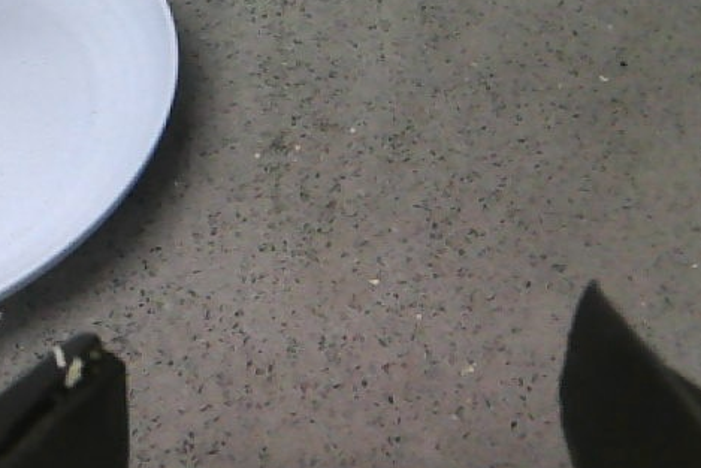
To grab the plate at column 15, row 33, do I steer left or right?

The plate at column 15, row 33? left.

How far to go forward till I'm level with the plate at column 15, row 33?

That'd be 23.0 centimetres.

